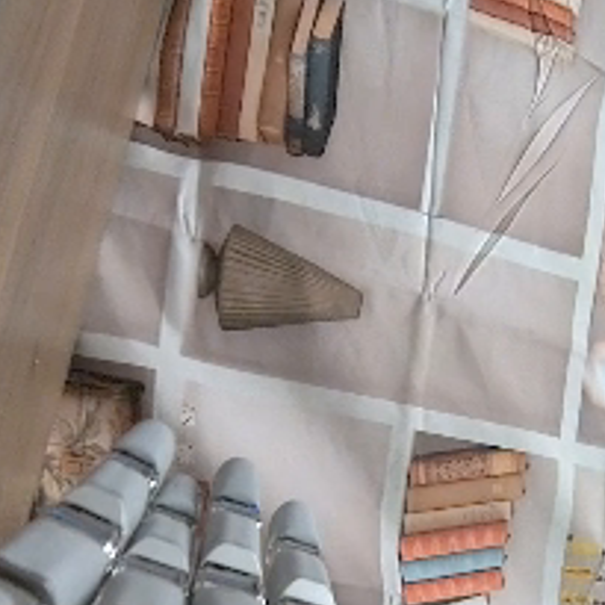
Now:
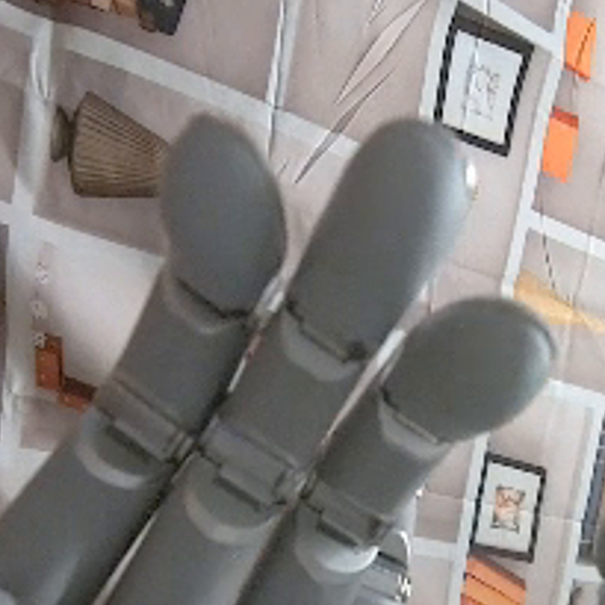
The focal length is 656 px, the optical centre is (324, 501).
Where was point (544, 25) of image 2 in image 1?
out of view
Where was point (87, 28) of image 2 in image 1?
[234, 162]
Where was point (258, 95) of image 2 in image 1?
[411, 206]
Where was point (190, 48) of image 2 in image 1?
[339, 168]
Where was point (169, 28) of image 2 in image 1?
[317, 150]
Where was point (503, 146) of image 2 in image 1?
out of view
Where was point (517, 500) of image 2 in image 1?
out of view
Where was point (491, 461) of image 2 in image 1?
out of view
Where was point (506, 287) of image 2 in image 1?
out of view
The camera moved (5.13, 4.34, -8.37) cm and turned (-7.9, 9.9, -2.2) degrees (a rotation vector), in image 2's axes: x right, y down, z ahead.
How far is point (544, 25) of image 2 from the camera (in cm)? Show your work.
Same point in image 1: out of view, so can't triangulate
Estimated depth ~ 69.8 cm
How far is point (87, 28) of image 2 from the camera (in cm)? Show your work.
Same point in image 1: (234, 162)
Lens distortion: small, but non-square pixels can throw off triangulation
Estimated depth ~ 55.5 cm
